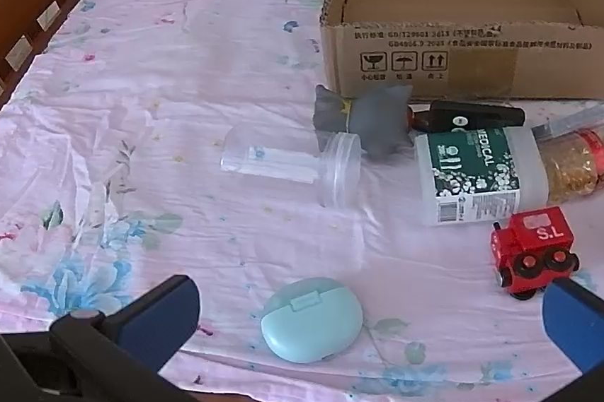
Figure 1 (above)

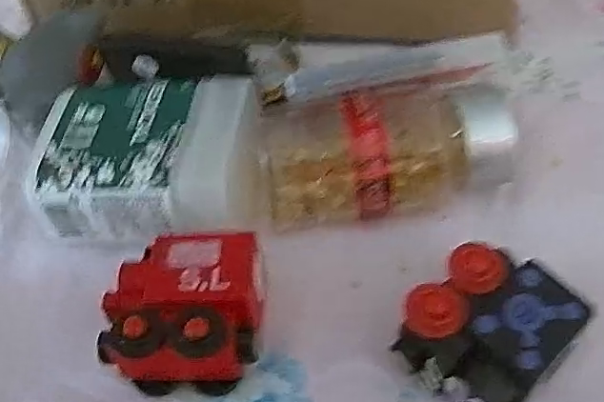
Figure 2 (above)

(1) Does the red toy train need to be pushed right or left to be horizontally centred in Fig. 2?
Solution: Right
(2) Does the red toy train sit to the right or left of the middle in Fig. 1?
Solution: Right
